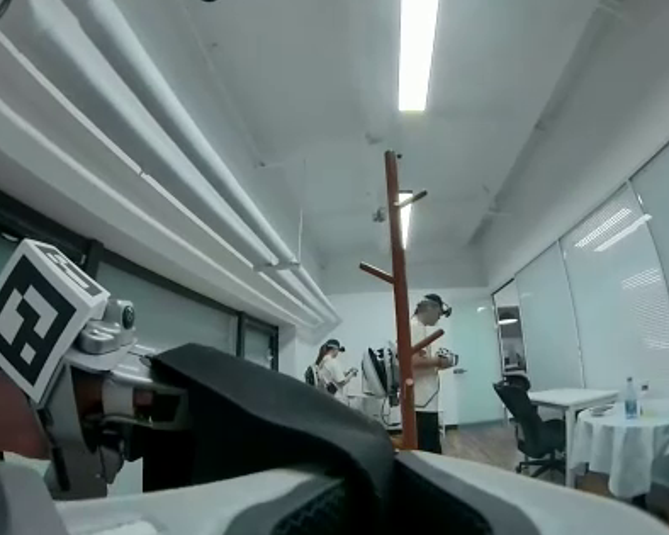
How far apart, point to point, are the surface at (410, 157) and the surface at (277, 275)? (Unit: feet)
6.6

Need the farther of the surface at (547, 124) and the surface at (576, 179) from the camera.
surface at (547, 124)

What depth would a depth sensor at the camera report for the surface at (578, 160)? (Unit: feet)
6.3

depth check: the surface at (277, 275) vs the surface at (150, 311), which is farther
surface at (277, 275)

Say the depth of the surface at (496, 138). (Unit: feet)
8.2

